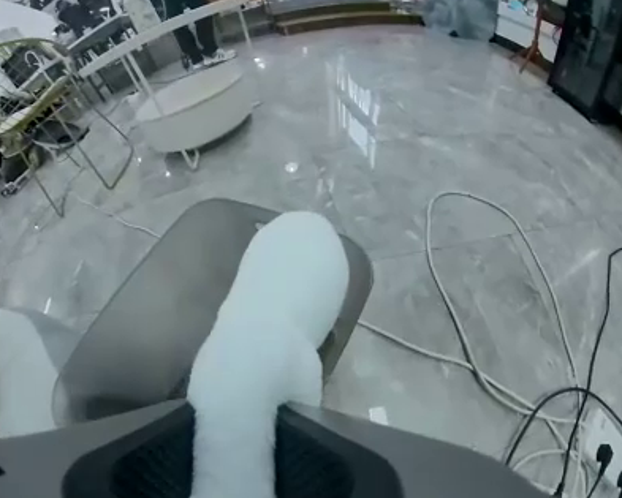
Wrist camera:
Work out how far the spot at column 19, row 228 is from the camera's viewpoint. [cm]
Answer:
Roughly 74.8 centimetres.
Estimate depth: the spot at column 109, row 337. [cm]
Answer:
22.2 centimetres or so.
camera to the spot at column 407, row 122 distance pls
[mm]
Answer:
It's about 824 millimetres away.
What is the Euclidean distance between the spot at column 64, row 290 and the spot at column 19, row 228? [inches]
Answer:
Roughly 38.2 inches.
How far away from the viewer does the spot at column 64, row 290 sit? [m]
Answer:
Roughly 0.491 metres.
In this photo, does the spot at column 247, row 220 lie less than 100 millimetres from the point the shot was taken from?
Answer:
no
